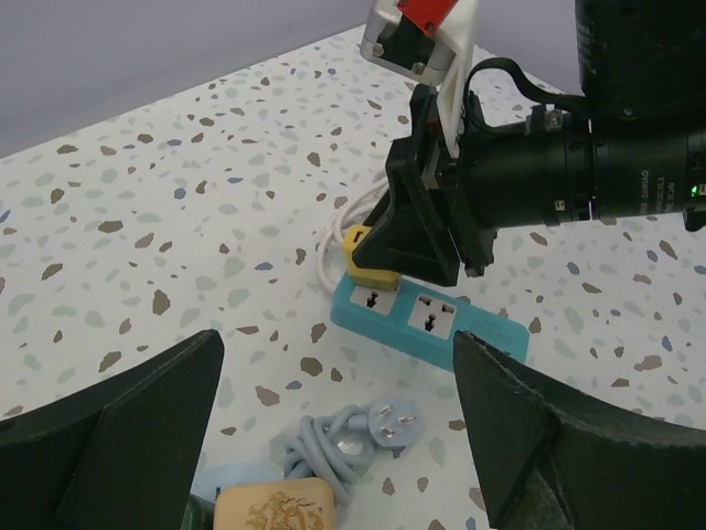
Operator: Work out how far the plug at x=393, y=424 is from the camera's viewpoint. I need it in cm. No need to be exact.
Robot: It's roughly 30 centimetres from the lens.
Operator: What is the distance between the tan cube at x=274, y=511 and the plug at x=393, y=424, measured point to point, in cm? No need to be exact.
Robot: Around 11 centimetres.
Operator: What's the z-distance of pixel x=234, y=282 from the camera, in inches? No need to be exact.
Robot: Around 15 inches.
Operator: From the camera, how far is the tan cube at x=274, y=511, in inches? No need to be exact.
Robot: About 8 inches.
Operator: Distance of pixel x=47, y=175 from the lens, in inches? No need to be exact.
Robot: About 17 inches.
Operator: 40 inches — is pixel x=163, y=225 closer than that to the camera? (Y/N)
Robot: Y.
